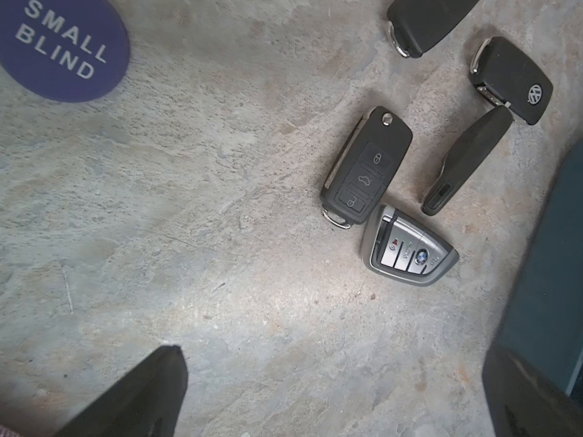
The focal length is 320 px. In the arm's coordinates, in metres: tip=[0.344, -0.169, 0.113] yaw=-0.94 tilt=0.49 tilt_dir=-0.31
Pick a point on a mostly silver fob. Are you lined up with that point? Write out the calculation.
Mostly silver fob: pixel (409, 254)
Where the gripper would land: (268, 235)
Offset right in the image ≈ 0.086 m
Offset up in the image ≈ -0.020 m
Image right, in the arm's axes = (cos(yaw), sin(yaw)) = (cos(-0.94), sin(-0.94)) = (0.590, -0.808)
Image up, in the arm's axes = (-sin(yaw), cos(yaw)) = (0.808, 0.590)
Move = offset right × image right + offset up × image up = 0.086 × (0.590, -0.808) + (-0.020) × (0.808, 0.590) = (0.035, -0.081) m
Target = tip + move = (0.344, -0.169) + (0.035, -0.081) = (0.379, -0.250) m
Length of the move = √(0.035² + (-0.081)²) = 0.088 m
Lined up (within 0.02 m)? 0.088 ≥ 0.02, so no
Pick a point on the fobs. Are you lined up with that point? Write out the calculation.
Fobs: pixel (365, 166)
Where the gripper would land: (268, 235)
Offset right in the image ≈ 0.052 m
Offset up in the image ≈ 0.037 m
Image right, in the arm's axes = (cos(yaw), sin(yaw)) = (cos(-0.94), sin(-0.94)) = (0.590, -0.808)
Image up, in the arm's axes = (-sin(yaw), cos(yaw)) = (0.808, 0.590)
Move = offset right × image right + offset up × image up = 0.052 × (0.590, -0.808) + 0.037 × (0.808, 0.590) = (0.061, -0.020) m
Target = tip + move = (0.344, -0.169) + (0.061, -0.020) = (0.405, -0.189) m
Length of the move = √(0.061² + (-0.020)²) = 0.064 m
Lined up (within 0.02 m)? 0.064 ≥ 0.02, so no
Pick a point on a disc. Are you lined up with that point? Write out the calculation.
Disc: pixel (58, 36)
Where the gripper would land: (268, 235)
Offset right in the image ≈ -0.081 m
Offset up in the image ≈ 0.094 m
Image right, in the arm's axes = (cos(yaw), sin(yaw)) = (cos(-0.94), sin(-0.94)) = (0.590, -0.808)
Image up, in the arm's axes = (-sin(yaw), cos(yaw)) = (0.808, 0.590)
Move = offset right × image right + offset up × image up = -0.081 × (0.590, -0.808) + 0.094 × (0.808, 0.590) = (0.028, 0.121) m
Target = tip + move = (0.344, -0.169) + (0.028, 0.121) = (0.372, -0.048) m
Length of the move = √(0.028² + 0.121²) = 0.124 m
Lined up (within 0.02 m)? 0.124 ≥ 0.02, so no
